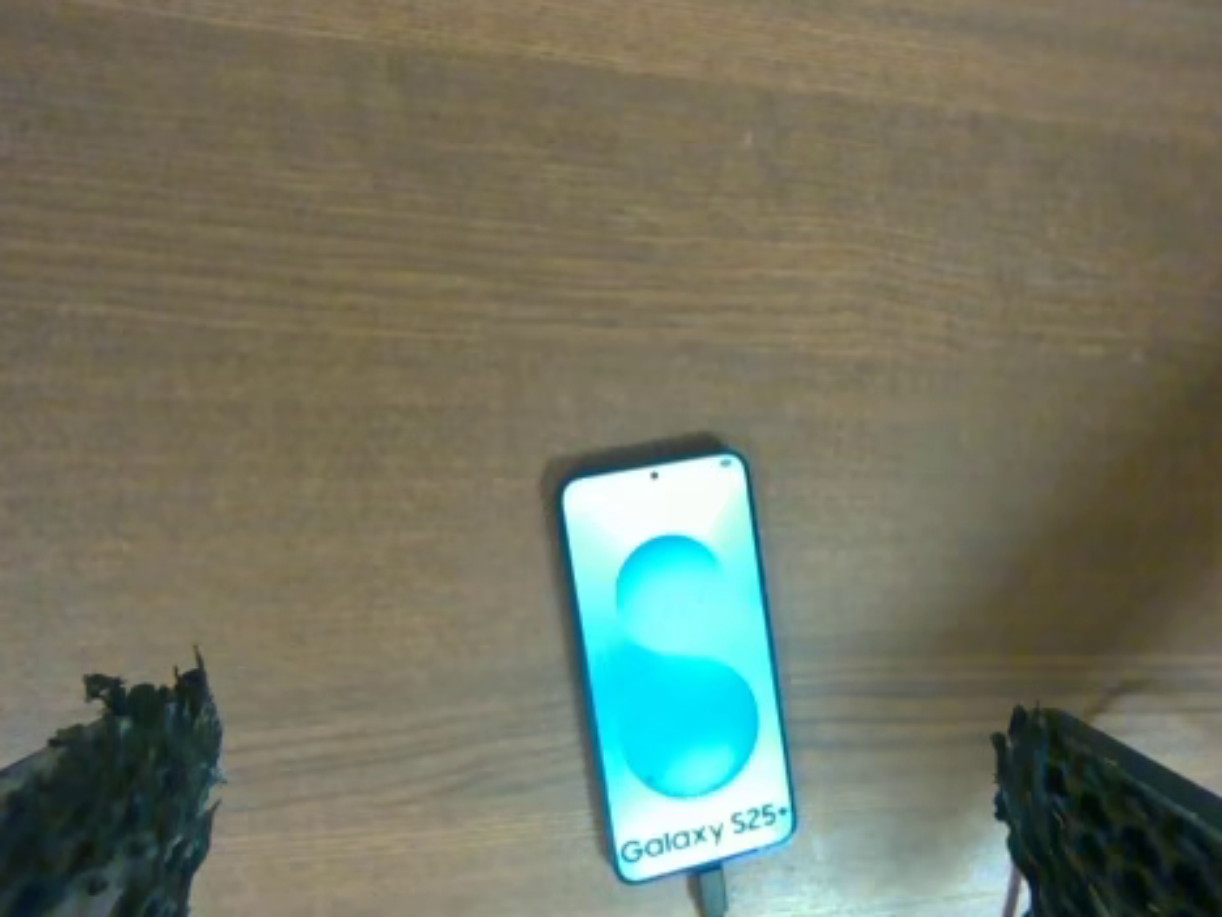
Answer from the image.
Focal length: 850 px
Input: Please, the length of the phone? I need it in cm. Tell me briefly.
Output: From one end to the other, the phone is roughly 15.5 cm.
